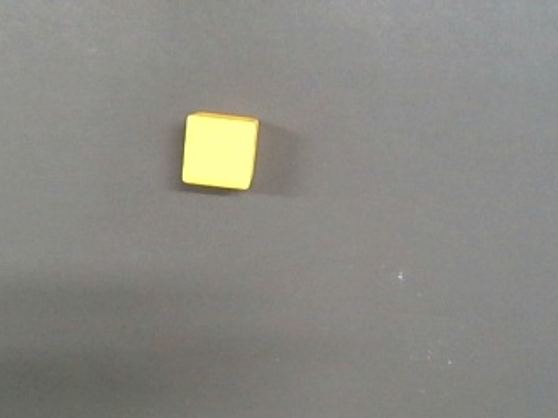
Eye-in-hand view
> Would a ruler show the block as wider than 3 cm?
yes
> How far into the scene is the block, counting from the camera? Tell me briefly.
The depth at the block is 48.6 cm.
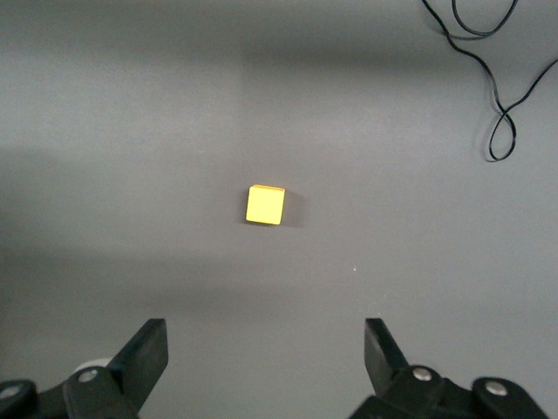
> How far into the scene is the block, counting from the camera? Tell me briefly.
The depth at the block is 49.8 cm.
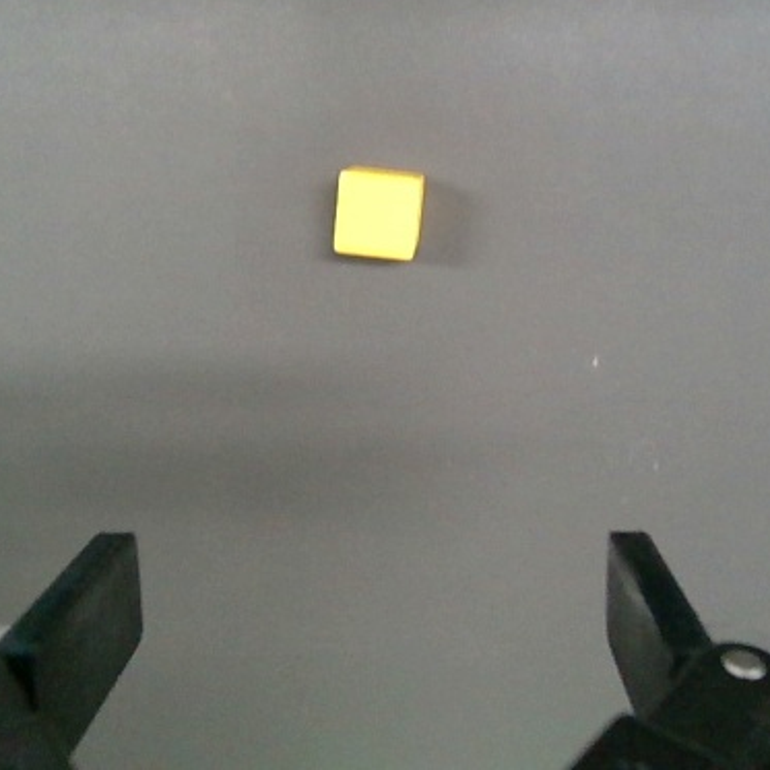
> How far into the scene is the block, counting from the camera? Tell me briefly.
The depth at the block is 49.9 cm.
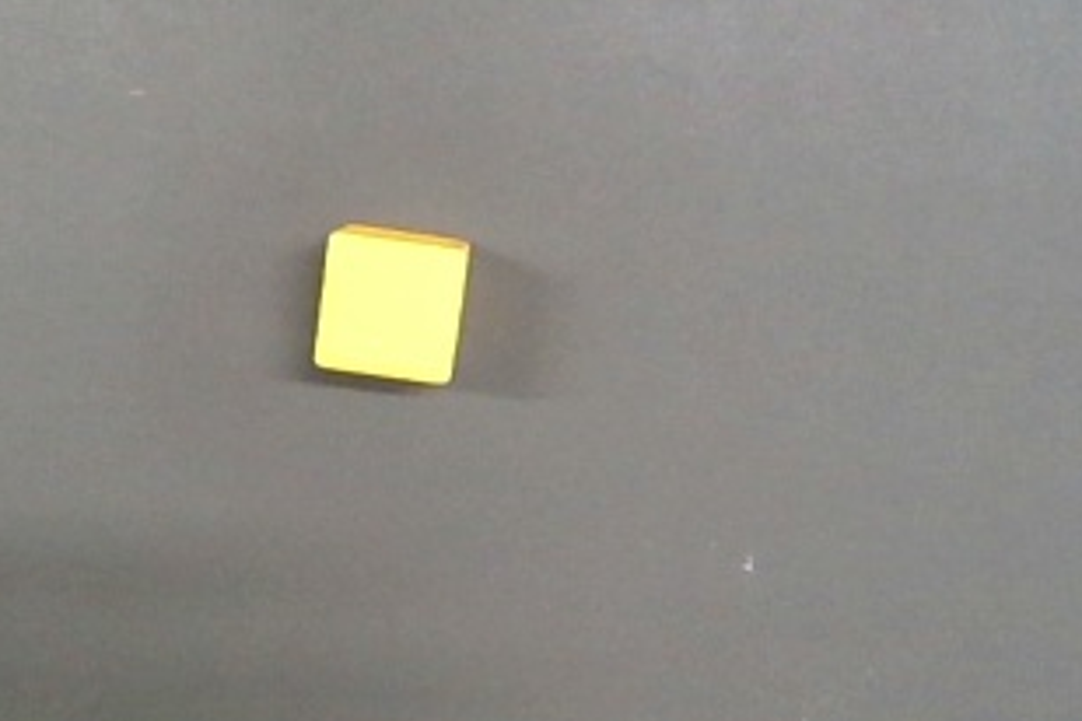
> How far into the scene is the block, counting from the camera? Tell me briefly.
The depth at the block is 49.7 cm.
